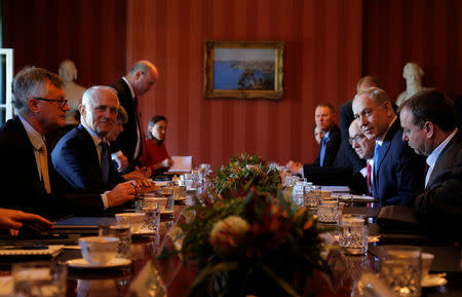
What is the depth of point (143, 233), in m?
2.375
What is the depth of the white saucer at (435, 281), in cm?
156.7
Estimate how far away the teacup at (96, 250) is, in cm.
170.7
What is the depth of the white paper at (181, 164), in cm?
756.6
